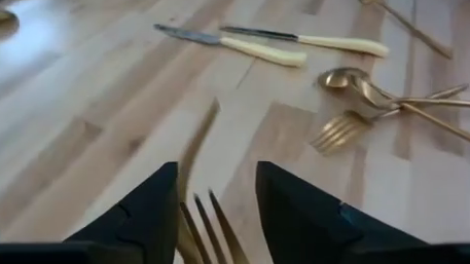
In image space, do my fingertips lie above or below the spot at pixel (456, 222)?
The fingertips appear above the spot at pixel (456, 222) in the image.

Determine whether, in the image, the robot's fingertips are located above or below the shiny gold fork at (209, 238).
In the image, the robot's fingertips are above the shiny gold fork at (209, 238).

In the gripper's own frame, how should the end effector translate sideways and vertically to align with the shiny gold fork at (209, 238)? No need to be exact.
The in-plane displacement from the gripper axis to the shiny gold fork at (209, 238) amounts to 1 centimetre to the right and 11 centimetres down.

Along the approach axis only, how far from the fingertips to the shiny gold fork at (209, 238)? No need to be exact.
Only counting the approach direction, the shiny gold fork at (209, 238) is forward of the fingertip plane by 11 centimetres.

